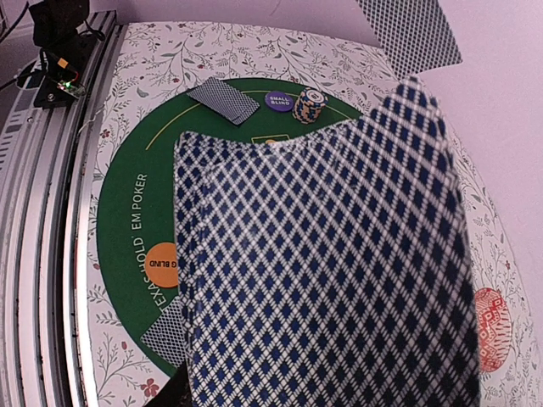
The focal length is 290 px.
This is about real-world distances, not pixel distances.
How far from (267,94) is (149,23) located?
31.8cm

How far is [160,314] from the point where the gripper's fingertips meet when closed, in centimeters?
20.7

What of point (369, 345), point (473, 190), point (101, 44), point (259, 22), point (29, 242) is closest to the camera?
point (369, 345)

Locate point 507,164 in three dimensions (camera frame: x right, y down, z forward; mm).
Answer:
(473, -74, 445)

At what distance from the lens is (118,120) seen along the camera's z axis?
35.1cm

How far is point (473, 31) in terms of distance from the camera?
0.457 m

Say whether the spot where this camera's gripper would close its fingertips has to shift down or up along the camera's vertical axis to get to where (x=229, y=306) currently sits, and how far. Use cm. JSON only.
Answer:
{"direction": "up", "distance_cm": 2.9}

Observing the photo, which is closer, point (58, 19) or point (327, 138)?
point (327, 138)

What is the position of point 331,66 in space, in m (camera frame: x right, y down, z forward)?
(0.120, -0.276, 0.540)

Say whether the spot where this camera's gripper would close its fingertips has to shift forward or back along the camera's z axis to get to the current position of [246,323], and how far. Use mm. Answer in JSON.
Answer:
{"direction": "back", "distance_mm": 35}

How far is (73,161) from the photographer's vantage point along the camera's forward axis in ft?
1.035

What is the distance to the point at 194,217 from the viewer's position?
7.1 centimetres

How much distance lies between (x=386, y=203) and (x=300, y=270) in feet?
0.073

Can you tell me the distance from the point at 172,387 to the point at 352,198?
0.211 feet

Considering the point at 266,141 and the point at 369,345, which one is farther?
the point at 266,141

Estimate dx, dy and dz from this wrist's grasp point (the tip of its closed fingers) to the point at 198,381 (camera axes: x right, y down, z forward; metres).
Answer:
(-0.019, -0.010, -0.037)

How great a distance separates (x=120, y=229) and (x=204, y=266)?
26.6 cm

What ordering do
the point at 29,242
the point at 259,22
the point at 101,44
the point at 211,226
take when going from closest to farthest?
1. the point at 211,226
2. the point at 29,242
3. the point at 101,44
4. the point at 259,22

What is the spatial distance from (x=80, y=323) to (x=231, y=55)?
476 millimetres

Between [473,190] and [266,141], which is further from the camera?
[473,190]

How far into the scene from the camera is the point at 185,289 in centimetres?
6.6

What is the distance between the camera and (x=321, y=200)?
0.062 meters

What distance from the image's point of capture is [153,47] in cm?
44.2

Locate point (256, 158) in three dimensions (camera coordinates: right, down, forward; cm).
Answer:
(-0.4, -1.1, 7.2)

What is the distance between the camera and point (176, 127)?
366 millimetres

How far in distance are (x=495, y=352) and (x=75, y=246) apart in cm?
56.5

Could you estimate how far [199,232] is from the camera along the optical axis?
0.069 m
